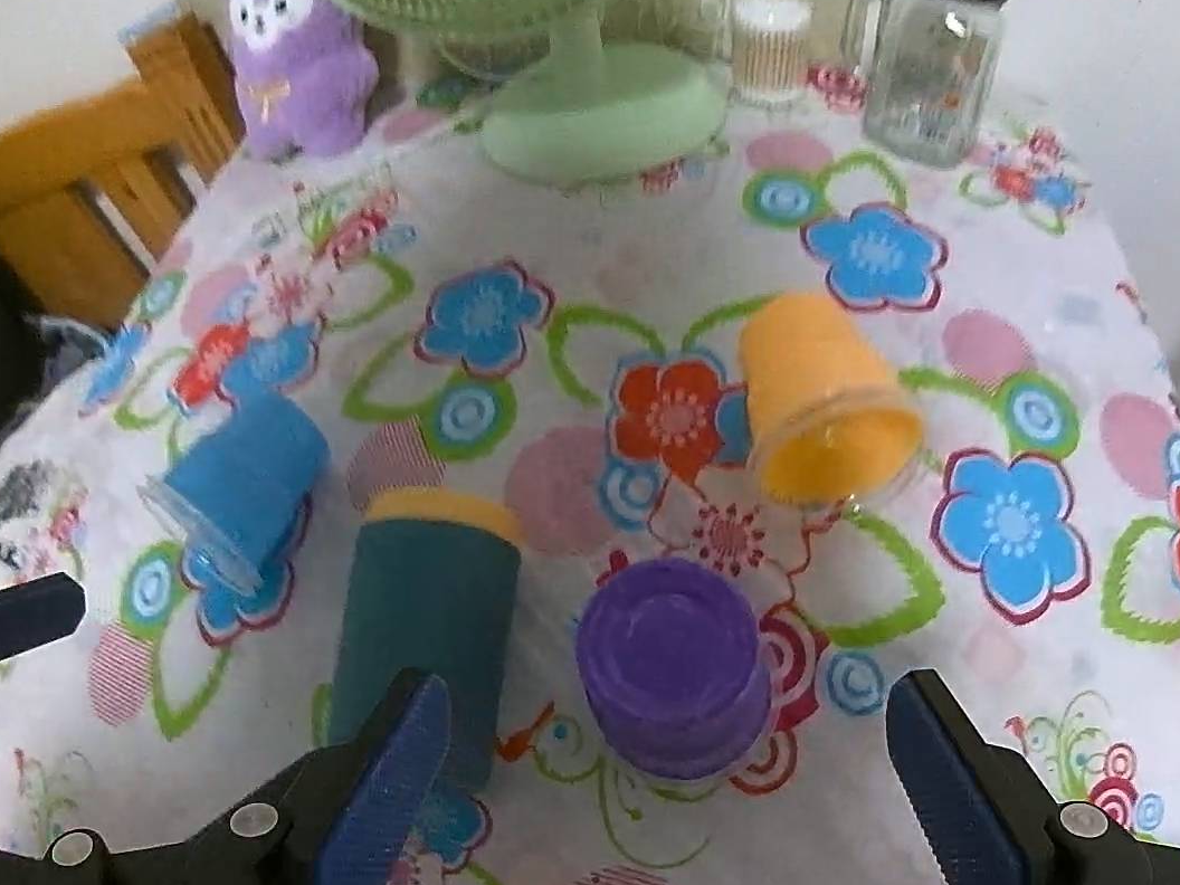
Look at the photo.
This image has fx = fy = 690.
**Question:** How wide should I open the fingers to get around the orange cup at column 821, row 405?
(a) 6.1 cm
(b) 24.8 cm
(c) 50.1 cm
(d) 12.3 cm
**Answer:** a

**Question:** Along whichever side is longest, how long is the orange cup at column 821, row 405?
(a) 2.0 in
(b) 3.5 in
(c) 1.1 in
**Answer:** b

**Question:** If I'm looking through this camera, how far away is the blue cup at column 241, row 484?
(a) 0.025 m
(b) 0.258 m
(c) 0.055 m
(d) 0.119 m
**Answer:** b

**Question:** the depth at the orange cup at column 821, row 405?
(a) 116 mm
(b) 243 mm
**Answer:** b

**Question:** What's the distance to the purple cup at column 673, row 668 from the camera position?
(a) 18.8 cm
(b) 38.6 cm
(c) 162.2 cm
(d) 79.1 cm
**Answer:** a

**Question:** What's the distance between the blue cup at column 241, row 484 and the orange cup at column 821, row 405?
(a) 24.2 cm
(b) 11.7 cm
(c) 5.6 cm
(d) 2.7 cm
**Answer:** a

